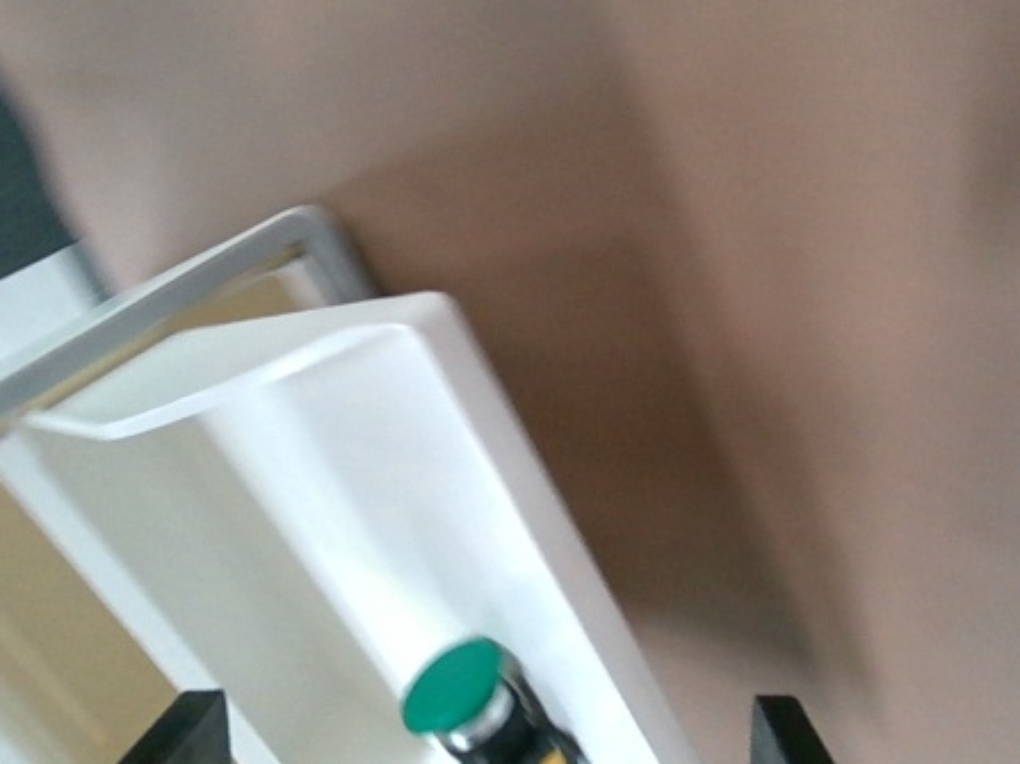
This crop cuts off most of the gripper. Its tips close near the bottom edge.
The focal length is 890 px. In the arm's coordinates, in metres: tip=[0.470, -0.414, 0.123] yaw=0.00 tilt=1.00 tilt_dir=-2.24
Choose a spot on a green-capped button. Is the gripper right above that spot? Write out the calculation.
Green-capped button: pixel (450, 694)
Spot straight below the gripper: (851, 382)
Error right in the image: about -0.066 m
Error up in the image: about -0.128 m
Image right, in the arm's axes = (cos(yaw), sin(yaw)) = (cos(0.00), sin(0.00)) = (1.000, 0.000)
Image up, in the arm's axes = (-sin(yaw), cos(yaw)) = (0.000, 1.000)
Move = error right * image right + error up * image up = -0.066 * (1.000, 0.000) + (-0.128) * (0.000, 1.000) = (-0.066, -0.128) m
Goal = tip + move = (0.470, -0.414) + (-0.066, -0.128) = (0.404, -0.542) m
Length of the move = sqrt((-0.066)^2 + (-0.128)^2) = 0.144 m
Lined up (within 0.02 m)? 0.144 >= 0.02, so no
